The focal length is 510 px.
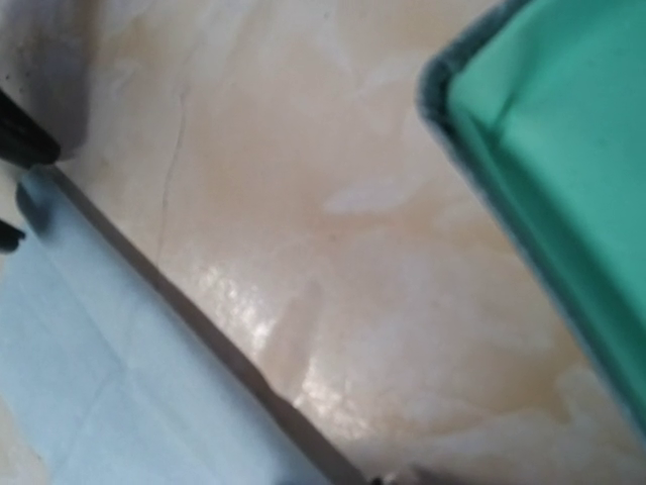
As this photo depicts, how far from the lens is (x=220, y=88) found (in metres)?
0.12

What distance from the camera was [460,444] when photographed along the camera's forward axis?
90 millimetres

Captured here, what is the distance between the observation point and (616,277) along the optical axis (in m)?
0.08

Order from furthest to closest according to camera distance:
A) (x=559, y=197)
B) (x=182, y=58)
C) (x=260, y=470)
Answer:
(x=182, y=58)
(x=260, y=470)
(x=559, y=197)

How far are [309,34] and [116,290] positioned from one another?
7.9 cm

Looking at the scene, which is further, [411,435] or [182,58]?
[182,58]

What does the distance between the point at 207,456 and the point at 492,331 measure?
6.9cm

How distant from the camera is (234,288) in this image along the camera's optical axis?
0.11m

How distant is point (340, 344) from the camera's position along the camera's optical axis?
0.332ft

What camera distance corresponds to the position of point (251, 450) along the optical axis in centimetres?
10.6

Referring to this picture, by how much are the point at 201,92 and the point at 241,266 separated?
44 millimetres

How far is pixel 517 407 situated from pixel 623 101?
0.06 meters

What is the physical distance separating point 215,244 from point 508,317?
0.07 metres

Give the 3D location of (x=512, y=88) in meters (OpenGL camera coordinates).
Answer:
(0.034, 0.027, -0.085)

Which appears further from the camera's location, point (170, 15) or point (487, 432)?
point (170, 15)

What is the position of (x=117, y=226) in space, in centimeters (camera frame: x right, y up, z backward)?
(-5.3, 0.4, -13.0)

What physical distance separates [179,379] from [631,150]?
0.10 meters

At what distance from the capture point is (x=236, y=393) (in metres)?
0.11

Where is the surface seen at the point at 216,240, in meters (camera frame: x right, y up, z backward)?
(-0.023, 0.001, -0.116)

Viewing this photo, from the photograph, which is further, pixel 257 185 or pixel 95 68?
pixel 95 68

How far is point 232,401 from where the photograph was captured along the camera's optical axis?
109 mm

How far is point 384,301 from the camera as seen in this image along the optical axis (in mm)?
98

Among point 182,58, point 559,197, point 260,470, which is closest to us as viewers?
point 559,197
